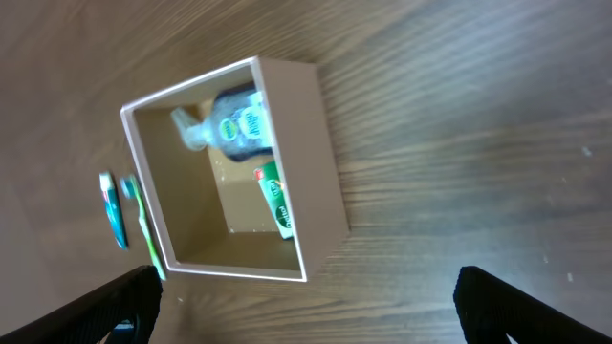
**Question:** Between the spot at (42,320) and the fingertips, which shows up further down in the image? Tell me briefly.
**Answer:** In the image, the spot at (42,320) appears further down.

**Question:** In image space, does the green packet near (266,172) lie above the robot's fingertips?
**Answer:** Yes.

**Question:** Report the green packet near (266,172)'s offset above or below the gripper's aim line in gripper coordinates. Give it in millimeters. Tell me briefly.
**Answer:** Shift 75 millimeters down.

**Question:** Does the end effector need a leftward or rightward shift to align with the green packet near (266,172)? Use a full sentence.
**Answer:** Compared with the jaws, the green packet near (266,172) is off to the left.

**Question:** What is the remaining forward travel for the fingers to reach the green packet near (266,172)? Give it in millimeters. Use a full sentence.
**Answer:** The gripper's remaining advance to be level with the green packet near (266,172) is 244 millimeters.

